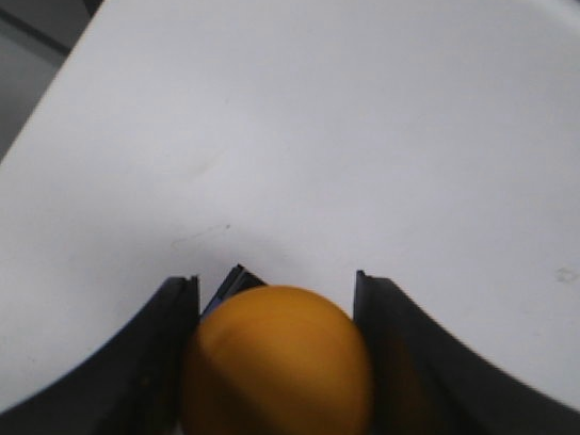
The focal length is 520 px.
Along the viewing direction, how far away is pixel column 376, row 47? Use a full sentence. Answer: From the lens, pixel column 376, row 47 is about 23.7 centimetres away.
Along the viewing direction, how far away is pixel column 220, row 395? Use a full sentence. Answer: From the lens, pixel column 220, row 395 is about 10.2 centimetres away.
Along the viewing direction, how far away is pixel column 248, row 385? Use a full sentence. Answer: From the lens, pixel column 248, row 385 is about 10.1 centimetres away.
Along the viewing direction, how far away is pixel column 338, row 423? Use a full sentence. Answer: From the lens, pixel column 338, row 423 is about 10.0 centimetres away.
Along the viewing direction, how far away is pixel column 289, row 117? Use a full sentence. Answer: From the lens, pixel column 289, row 117 is about 22.8 centimetres away.
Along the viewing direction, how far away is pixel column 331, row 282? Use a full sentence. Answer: From the lens, pixel column 331, row 282 is about 22.5 centimetres away.
